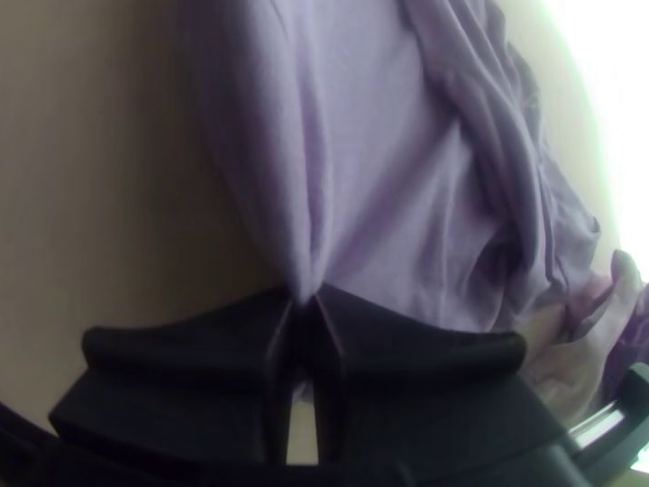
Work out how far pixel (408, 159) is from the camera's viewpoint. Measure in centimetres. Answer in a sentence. The camera is separated from pixel (408, 159) by 16.0cm.
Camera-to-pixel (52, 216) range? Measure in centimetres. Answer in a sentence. In this image, the depth of pixel (52, 216) is roughly 10.8cm.
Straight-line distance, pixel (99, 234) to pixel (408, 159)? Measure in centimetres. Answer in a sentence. The distance from pixel (99, 234) to pixel (408, 159) is 16.3cm.
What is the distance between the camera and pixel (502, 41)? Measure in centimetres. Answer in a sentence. Judging by eye, pixel (502, 41) is 19.6cm from the camera.
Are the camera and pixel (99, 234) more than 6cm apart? yes
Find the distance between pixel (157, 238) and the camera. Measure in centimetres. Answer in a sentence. The camera depth at pixel (157, 238) is 12.7cm.
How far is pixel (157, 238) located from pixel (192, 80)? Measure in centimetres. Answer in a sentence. Pixel (192, 80) lies at a distance from pixel (157, 238) of about 8.0cm.
